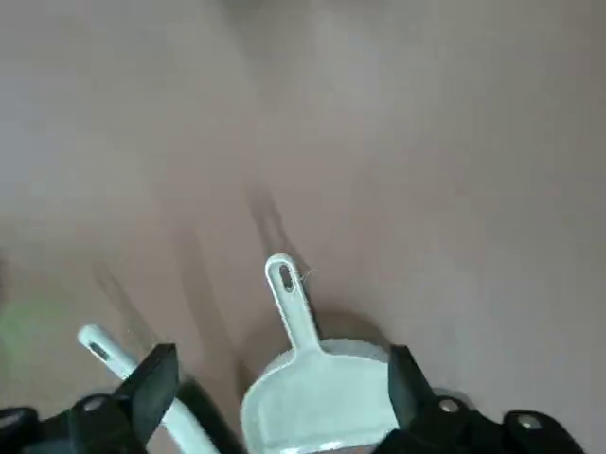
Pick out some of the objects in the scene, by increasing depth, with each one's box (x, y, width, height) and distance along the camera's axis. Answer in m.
1. white handled brush: [78, 324, 141, 130], 0.433 m
2. white dustpan: [241, 254, 156, 200], 0.457 m

